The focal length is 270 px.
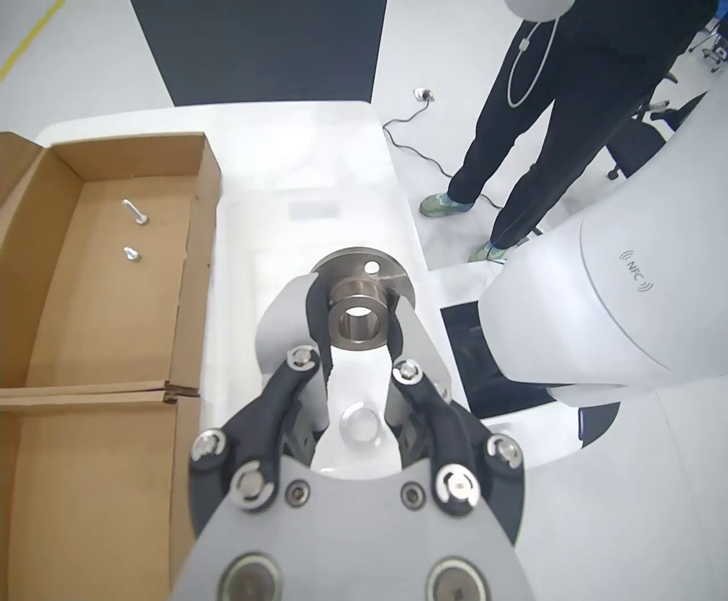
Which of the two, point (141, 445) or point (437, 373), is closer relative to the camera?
point (437, 373)

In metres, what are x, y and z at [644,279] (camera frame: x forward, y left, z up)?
(0.208, -0.239, 0.021)

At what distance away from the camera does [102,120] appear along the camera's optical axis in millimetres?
434

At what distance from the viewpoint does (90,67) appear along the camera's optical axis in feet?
5.332

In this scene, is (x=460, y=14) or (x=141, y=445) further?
(x=460, y=14)

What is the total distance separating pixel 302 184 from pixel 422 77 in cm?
209.7

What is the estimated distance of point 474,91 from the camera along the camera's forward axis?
6.114ft

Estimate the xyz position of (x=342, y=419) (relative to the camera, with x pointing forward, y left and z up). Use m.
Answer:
(0.290, 0.013, -0.123)

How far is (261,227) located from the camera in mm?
378

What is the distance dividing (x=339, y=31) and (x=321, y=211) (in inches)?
33.67

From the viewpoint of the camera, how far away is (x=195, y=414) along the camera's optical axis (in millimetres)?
261

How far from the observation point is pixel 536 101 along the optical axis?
0.745m

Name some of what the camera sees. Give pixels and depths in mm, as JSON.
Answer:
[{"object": "steel flanged bushing", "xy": [356, 321], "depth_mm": 136}]

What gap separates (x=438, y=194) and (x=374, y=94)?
0.941m

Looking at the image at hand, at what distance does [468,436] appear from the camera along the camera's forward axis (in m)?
0.077

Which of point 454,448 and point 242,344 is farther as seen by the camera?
point 242,344

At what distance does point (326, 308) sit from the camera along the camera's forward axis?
127 mm

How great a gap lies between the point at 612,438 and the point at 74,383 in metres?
1.641
